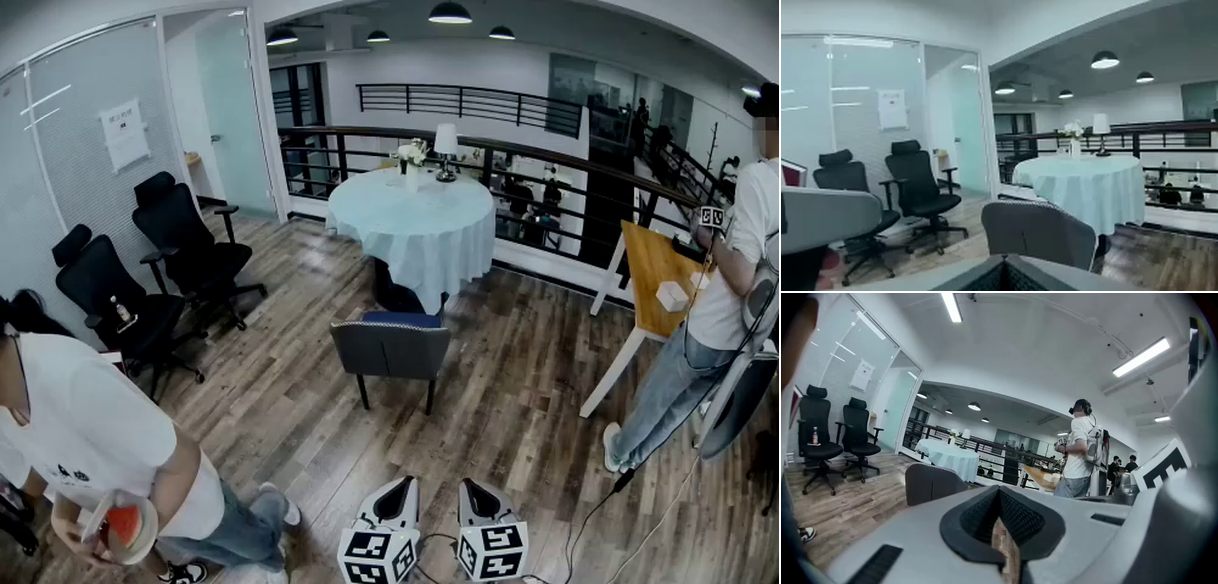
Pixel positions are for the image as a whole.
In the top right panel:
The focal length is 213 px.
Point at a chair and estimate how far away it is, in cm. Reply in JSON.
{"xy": [1038, 232], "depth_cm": 67.7}
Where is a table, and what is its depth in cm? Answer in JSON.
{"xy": [1087, 182], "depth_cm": 122.5}
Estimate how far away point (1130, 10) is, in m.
1.709
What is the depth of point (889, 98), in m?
2.264
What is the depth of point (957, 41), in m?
2.847
